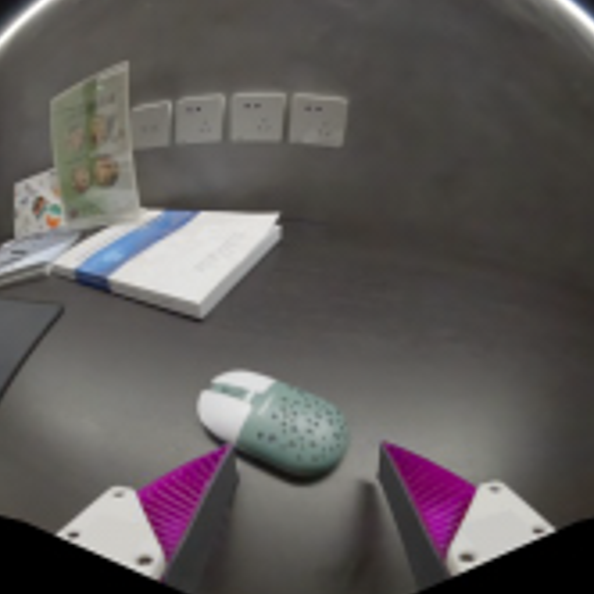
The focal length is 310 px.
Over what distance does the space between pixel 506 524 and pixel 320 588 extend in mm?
122

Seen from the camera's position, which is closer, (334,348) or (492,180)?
(334,348)

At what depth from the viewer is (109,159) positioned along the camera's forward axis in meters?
0.434

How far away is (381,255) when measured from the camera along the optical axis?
1.552 feet

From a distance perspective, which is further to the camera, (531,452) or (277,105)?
(277,105)

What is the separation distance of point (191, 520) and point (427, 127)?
57.1cm

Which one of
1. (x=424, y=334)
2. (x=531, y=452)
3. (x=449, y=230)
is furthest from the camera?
(x=449, y=230)

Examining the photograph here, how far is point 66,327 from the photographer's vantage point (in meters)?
0.283

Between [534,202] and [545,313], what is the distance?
238 mm

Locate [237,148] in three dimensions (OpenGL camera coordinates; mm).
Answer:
(-101, 258, -491)

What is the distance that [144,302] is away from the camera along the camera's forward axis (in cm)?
33.2

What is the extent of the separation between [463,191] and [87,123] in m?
0.688

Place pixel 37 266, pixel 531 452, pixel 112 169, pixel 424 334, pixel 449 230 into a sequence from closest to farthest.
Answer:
1. pixel 531 452
2. pixel 424 334
3. pixel 37 266
4. pixel 112 169
5. pixel 449 230

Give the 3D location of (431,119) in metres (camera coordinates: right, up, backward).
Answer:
(0.222, 0.306, -0.429)

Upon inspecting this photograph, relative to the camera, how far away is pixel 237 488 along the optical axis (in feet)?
0.558

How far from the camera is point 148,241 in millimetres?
410

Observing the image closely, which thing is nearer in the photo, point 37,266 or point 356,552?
point 356,552

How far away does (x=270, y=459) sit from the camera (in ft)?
0.584

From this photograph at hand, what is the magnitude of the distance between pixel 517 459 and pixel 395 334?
181 millimetres

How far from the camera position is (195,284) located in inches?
12.65

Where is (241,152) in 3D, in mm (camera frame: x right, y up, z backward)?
(-95, 252, -494)

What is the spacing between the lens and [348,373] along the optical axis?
26.5 cm

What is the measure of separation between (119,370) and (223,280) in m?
0.147
